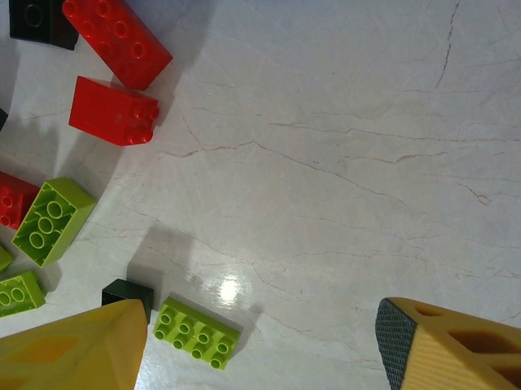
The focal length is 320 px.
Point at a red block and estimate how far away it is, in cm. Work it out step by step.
Pixel: (107, 23)
Opposite edges: (96, 52), (137, 17)
Span in the image = sqrt((137 - 96)**2 + (52 - 17)**2) = 54 px
Real span ~ 3.4 cm
Distance from the camera = focal length * real span / span in the image = 320 * 3.4 / 54 = 20.1 cm
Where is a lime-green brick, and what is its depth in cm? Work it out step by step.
Pixel: (189, 329)
Opposite edges: (159, 314), (232, 352)
Span in the image = sqrt((232 - 159)**2 + (352 - 314)**2) = 82 px
Real span ~ 6.2 cm
Distance from the camera = focal length * real span / span in the image = 320 * 6.2 / 82 = 24.2 cm
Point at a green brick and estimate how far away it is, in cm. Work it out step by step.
Pixel: (59, 213)
Opposite edges: (29, 257), (76, 184)
Span in the image = sqrt((76 - 29)**2 + (257 - 184)**2) = 87 px
Real span ~ 6.8 cm
Distance from the camera = focal length * real span / span in the image = 320 * 6.8 / 87 = 25.0 cm
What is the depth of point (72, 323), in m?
0.07
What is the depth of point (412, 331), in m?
0.07
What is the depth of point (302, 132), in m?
0.20
